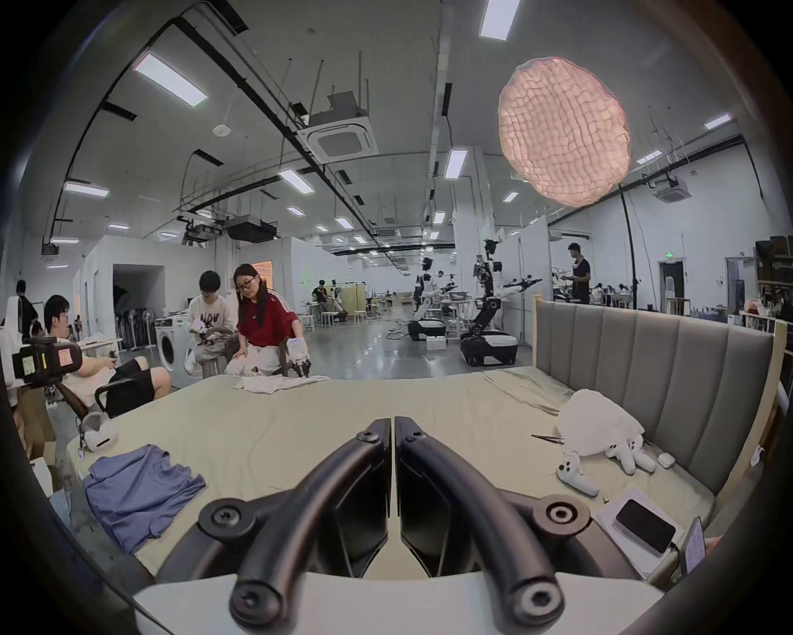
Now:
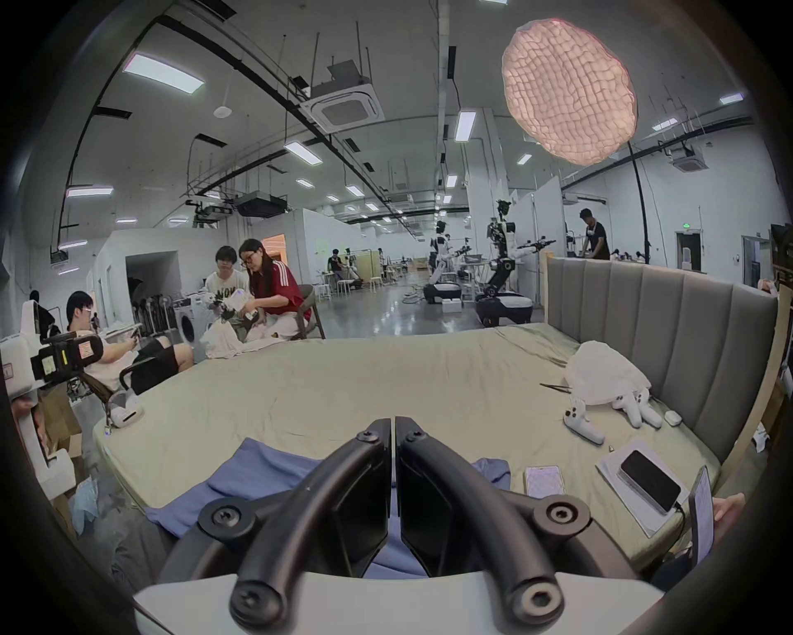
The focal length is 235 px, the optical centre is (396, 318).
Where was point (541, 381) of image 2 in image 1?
[533, 432]
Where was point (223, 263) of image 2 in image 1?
[206, 289]
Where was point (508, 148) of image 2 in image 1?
[496, 186]
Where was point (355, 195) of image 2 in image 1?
[344, 227]
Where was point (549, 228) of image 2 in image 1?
[535, 267]
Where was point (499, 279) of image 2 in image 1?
[485, 317]
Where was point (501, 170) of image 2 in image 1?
[488, 208]
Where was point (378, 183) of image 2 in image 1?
[367, 217]
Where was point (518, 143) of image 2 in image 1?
[506, 181]
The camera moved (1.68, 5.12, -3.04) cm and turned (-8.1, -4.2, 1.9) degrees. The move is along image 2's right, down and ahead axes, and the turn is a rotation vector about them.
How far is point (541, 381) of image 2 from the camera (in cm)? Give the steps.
Same point in image 1: (533, 432)
Lens distortion: too large to triangulate
Depth by eye ~ 62.2 cm
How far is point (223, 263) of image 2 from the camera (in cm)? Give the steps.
Same point in image 1: (206, 289)
Lens distortion: too large to triangulate
Depth by eye ~ 173.9 cm
